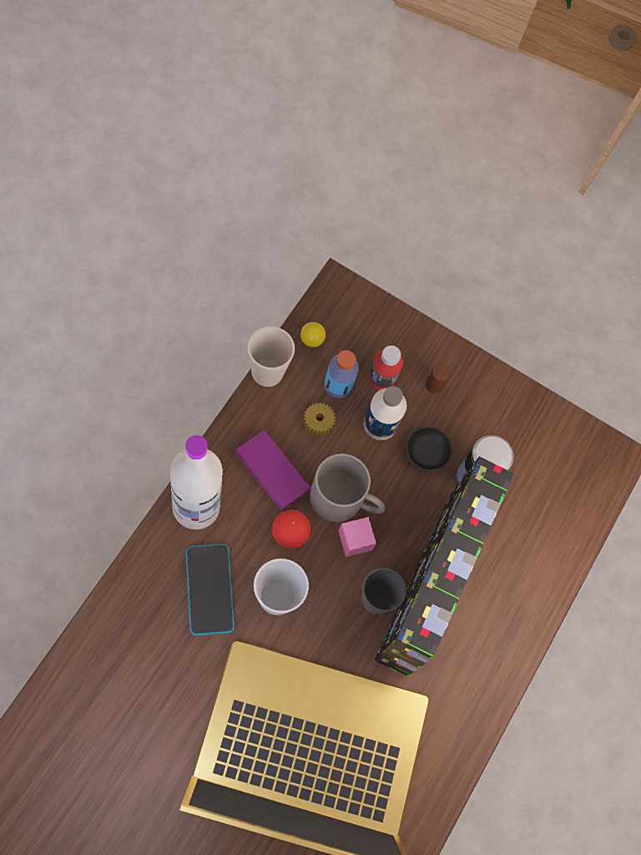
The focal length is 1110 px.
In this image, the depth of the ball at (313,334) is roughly 187 centimeters.
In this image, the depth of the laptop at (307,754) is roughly 166 centimeters.
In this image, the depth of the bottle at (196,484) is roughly 159 centimeters.
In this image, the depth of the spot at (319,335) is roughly 188 centimeters.
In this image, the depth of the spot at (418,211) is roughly 276 centimeters.
